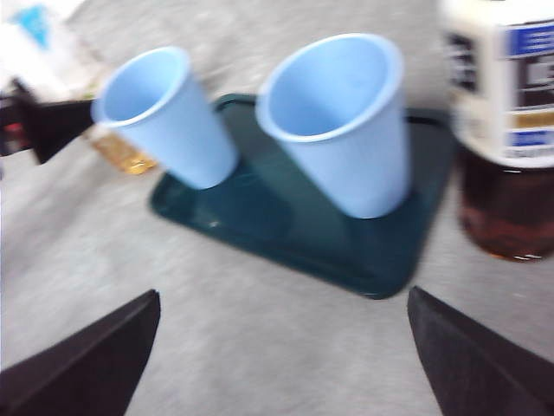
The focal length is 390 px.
The camera's distance to pixel (194, 239) comes out to 0.354 meters.
The camera's distance to pixel (9, 237) comes out to 0.473 meters.
The camera's distance to pixel (356, 88) comes out to 0.264 meters.
The camera's distance to pixel (84, 85) comes out to 0.351 meters.
The camera's distance to pixel (170, 295) comes out to 0.331 meters.
The camera's distance to pixel (48, 234) comes out to 0.445 meters.
The camera's distance to pixel (475, 182) comes out to 0.197 meters.
